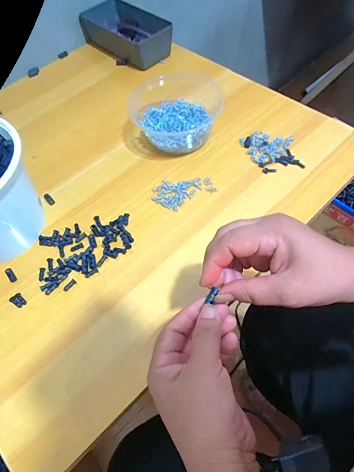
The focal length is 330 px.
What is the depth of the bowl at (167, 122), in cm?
50.2
